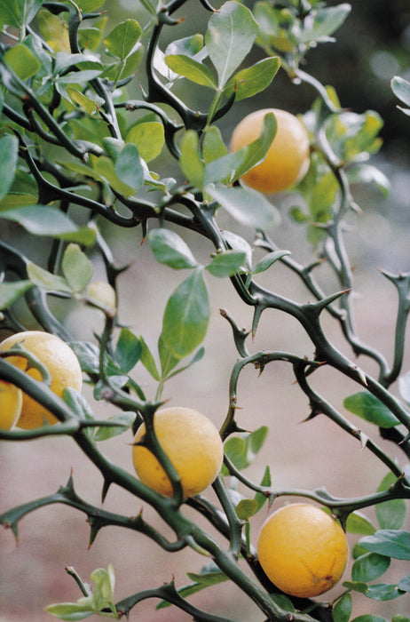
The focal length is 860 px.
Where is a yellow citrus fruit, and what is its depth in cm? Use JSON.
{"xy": [303, 550], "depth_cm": 42.1}
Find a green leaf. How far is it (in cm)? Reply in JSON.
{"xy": [186, 315], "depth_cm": 32.5}
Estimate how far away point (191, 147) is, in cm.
31.3
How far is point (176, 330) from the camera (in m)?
0.33
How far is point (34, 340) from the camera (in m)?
0.40
